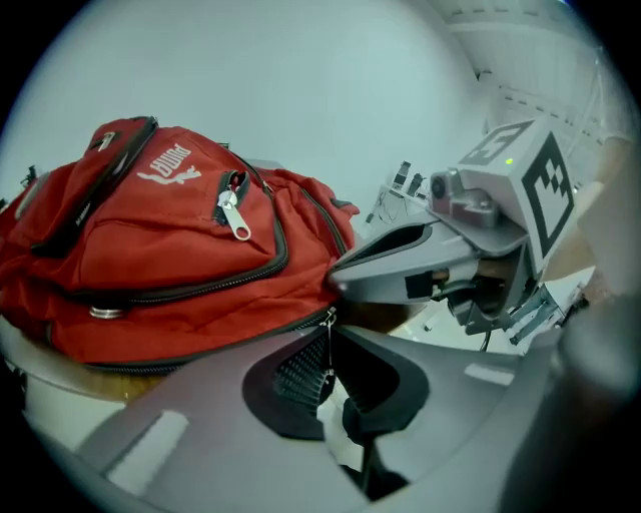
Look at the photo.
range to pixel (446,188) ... 4 inches
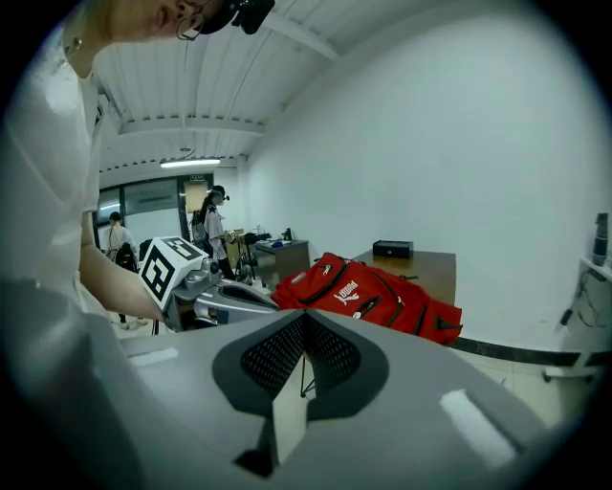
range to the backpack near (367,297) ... 14 inches
